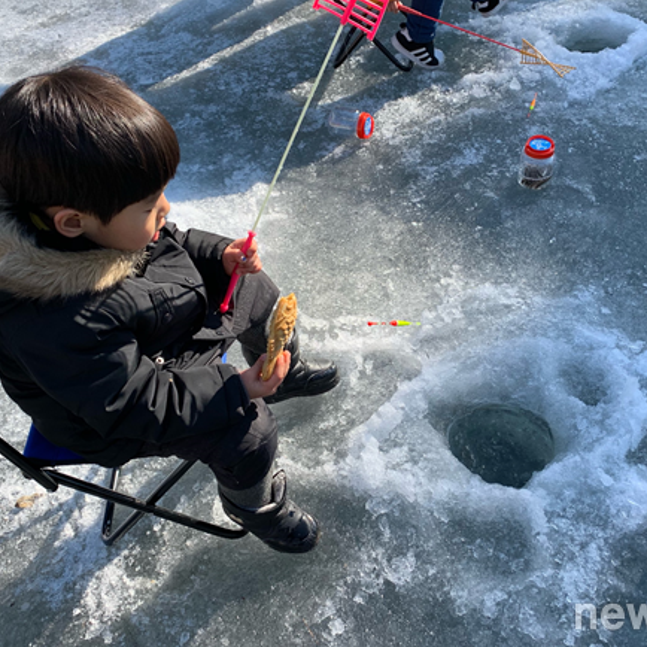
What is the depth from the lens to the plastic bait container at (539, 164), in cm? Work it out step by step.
Edge pixels: (542, 134), (533, 188)
True size parallel to the image plane ~ 24.2 cm
Size in the image = sqrt((542 - 533)**2 + (188 - 134)**2) = 55 px
Focal length ~ 680 px
Distance = focal length * true size / size in the image = 680 * 24.2 / 55 = 299.2 cm
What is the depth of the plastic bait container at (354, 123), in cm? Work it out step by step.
Edge pixels: (328, 114), (374, 130)
True size parallel to the image plane ~ 24.5 cm
Size in the image = sqrt((374 - 328)**2 + (130 - 114)**2) = 49 px
Distance = focal length * true size / size in the image = 680 * 24.5 / 49 = 340.0 cm
